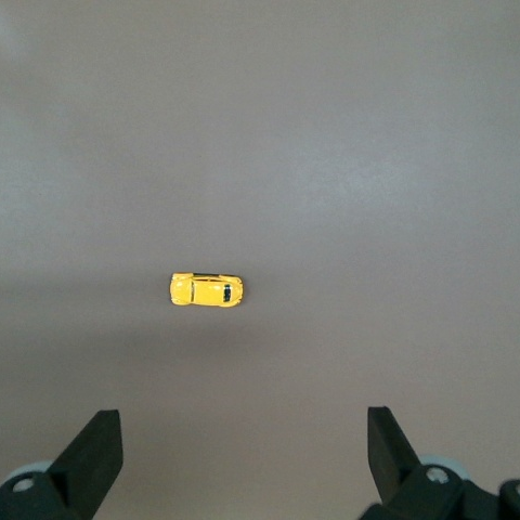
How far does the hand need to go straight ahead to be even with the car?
43 cm
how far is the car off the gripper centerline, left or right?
left 8 cm
